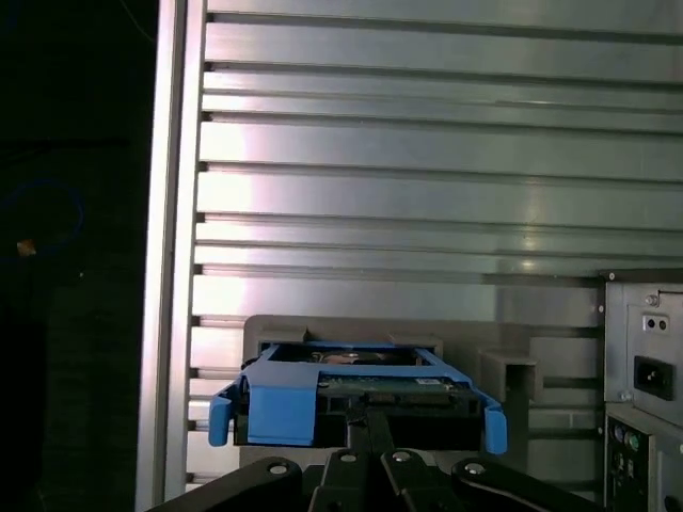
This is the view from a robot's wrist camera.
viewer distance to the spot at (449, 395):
17.5 centimetres
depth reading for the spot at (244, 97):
32.8 centimetres
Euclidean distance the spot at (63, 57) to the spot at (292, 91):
115.6 centimetres
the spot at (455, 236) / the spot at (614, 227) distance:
12.8 centimetres
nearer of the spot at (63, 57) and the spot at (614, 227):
the spot at (614, 227)
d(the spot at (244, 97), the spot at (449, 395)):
26.8 centimetres
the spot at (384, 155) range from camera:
32.9 centimetres
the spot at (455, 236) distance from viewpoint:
32.8 centimetres
